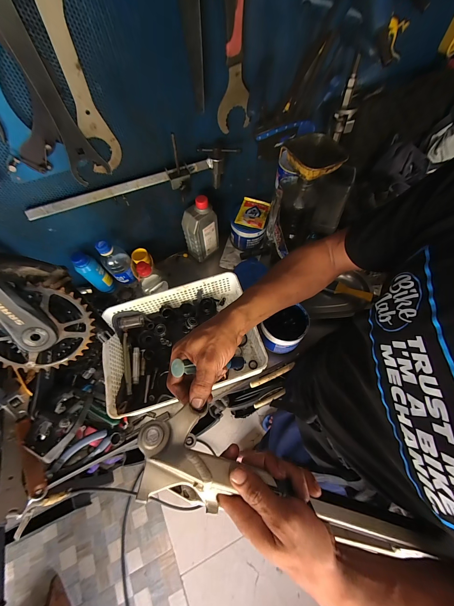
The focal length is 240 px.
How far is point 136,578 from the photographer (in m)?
1.014

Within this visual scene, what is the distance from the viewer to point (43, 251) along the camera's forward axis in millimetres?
528

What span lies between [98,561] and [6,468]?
40.40 inches

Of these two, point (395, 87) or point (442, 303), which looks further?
point (395, 87)

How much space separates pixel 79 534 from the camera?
107.9cm

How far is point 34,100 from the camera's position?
0.333 metres

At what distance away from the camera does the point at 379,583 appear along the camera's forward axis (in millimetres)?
230

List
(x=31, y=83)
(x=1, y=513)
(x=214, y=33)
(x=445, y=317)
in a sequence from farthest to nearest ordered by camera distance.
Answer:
1. (x=1, y=513)
2. (x=214, y=33)
3. (x=31, y=83)
4. (x=445, y=317)

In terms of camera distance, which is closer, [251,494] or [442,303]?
[442,303]

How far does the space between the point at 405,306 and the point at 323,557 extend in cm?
23.9

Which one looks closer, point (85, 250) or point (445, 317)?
point (445, 317)

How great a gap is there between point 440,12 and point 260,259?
2.026ft

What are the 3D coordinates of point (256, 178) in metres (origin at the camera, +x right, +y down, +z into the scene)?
(0.078, -0.332, 0.639)

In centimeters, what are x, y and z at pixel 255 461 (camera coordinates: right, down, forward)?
(3.3, 18.4, 27.7)

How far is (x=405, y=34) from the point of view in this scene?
496 millimetres

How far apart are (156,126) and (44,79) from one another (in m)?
0.173

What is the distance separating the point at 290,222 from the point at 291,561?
524 millimetres

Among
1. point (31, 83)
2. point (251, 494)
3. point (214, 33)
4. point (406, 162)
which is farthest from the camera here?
point (406, 162)

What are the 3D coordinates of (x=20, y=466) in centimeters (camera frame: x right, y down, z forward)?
(-39.7, 31.2, 45.7)

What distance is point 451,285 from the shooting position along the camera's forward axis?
193mm

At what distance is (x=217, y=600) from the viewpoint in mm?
1000

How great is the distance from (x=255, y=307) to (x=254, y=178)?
0.444 meters

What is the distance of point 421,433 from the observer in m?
0.206
